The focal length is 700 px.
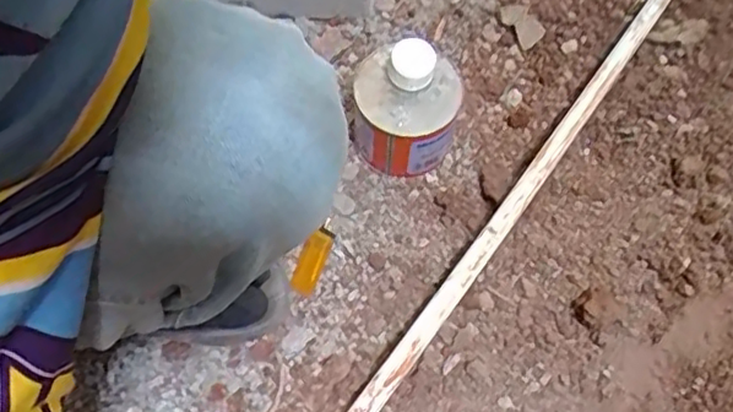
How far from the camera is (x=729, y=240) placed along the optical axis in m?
0.642

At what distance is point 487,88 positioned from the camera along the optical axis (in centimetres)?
71.6

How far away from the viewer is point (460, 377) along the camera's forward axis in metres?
0.574

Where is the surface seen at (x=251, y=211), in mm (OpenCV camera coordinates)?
(-40, 2, 246)

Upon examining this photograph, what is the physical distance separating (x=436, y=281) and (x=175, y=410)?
0.829ft

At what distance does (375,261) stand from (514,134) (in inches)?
7.58

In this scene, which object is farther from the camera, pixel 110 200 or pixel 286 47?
pixel 286 47

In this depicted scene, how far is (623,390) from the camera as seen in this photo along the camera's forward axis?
0.610m

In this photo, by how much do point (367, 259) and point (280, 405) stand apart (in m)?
0.150

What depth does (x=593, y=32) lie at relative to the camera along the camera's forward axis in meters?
0.721

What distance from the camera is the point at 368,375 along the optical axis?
58.0 cm

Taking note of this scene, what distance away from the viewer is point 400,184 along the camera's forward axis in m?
0.682

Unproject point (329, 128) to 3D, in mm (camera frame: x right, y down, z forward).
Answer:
(-15, -30, 271)

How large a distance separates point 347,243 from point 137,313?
37.4cm

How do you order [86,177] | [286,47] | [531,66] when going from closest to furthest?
[86,177], [286,47], [531,66]

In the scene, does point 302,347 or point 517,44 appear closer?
point 302,347

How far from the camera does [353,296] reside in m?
0.633

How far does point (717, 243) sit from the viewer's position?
0.639m

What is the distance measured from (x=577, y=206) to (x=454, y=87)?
0.170 m

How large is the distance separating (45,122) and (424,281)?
1.549ft

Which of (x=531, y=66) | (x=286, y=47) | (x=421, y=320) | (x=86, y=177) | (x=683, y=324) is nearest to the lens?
(x=86, y=177)

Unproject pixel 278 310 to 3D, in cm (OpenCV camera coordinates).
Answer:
(-7.8, 9.3, 62.1)

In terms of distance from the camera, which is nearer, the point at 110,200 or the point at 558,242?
the point at 110,200
